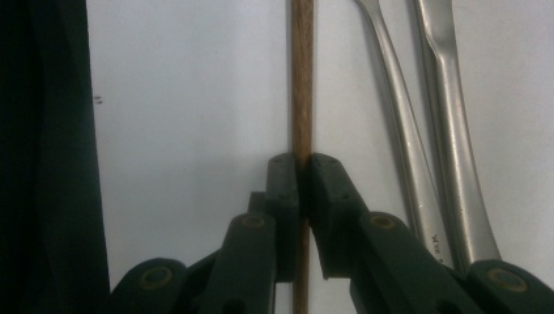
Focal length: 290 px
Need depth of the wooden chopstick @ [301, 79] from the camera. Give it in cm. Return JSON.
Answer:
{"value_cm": 10.2}
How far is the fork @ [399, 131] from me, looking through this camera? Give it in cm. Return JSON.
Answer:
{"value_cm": 10.7}
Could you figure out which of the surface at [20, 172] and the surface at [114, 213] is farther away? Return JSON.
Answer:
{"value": "surface at [20, 172]"}
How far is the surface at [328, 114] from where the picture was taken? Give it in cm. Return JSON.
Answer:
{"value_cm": 10.6}
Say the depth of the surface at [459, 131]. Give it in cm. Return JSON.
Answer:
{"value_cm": 11.0}
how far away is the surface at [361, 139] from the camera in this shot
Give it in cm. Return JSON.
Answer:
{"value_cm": 10.9}
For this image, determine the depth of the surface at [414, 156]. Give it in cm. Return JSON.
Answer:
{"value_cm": 10.9}
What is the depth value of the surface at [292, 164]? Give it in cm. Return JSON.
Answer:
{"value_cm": 8.9}
